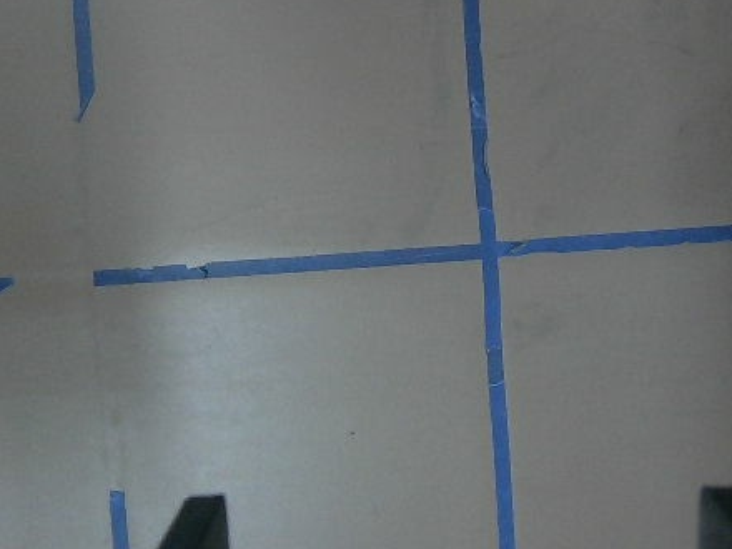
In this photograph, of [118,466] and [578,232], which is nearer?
[578,232]

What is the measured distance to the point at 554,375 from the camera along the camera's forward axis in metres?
0.49

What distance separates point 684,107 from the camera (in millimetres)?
466

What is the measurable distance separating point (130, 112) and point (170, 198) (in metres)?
0.06

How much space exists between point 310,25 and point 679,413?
1.100 feet

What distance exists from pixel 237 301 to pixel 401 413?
0.13 m

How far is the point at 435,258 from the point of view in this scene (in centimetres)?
48.4

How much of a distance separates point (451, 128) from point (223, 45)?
0.15 metres

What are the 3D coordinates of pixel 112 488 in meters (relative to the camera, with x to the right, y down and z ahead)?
(-0.162, 0.136, 0.511)

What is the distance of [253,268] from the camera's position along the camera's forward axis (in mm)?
492

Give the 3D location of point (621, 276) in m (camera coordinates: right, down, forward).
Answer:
(0.160, 0.002, 0.478)

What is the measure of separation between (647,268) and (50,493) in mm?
405

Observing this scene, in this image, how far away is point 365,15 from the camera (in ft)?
1.55

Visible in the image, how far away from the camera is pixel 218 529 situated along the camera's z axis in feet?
0.47

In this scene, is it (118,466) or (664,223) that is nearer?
(664,223)

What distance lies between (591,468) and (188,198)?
30.5cm

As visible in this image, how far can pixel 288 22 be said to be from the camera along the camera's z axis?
476mm

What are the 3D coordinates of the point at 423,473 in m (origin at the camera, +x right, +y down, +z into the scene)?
(0.037, 0.126, 0.498)

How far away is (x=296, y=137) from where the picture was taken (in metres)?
0.48

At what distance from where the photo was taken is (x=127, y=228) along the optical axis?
0.49 m

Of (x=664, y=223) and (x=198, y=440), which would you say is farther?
(x=198, y=440)
